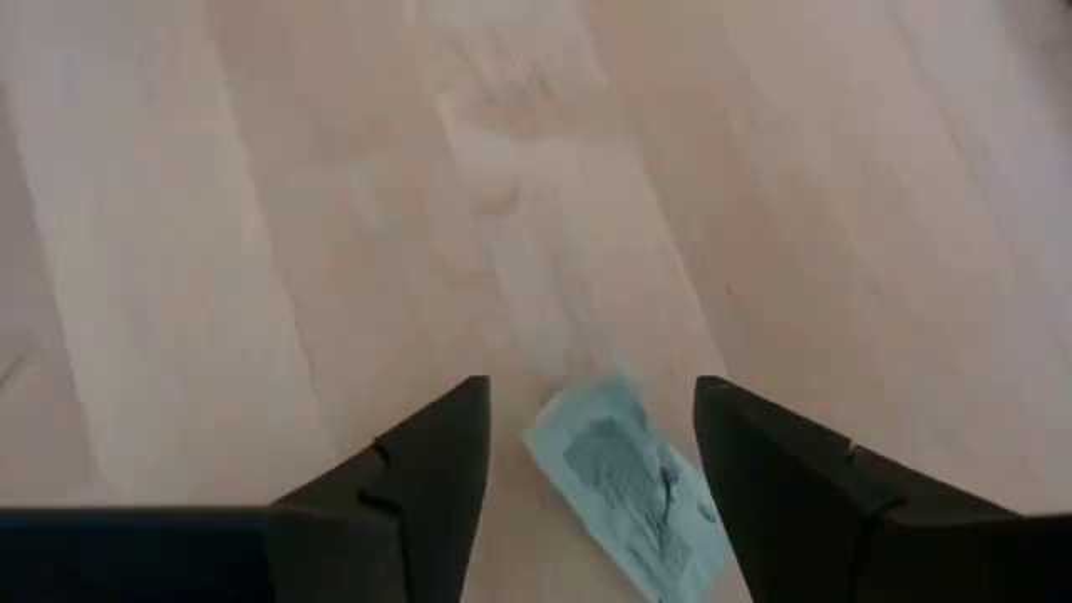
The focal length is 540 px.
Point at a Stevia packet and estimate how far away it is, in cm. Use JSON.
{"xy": [623, 484], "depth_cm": 12.5}
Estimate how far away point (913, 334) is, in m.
0.144
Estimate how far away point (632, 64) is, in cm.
15.0
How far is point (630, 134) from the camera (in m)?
0.145
